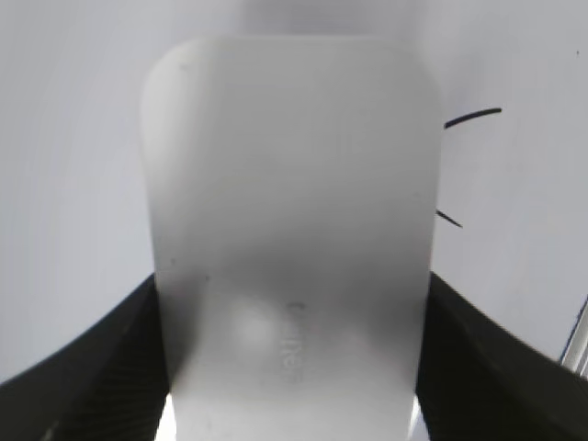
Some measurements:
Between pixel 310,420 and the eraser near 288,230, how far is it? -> 49mm
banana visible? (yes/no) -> no
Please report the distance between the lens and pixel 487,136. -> 246mm
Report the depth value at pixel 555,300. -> 270mm
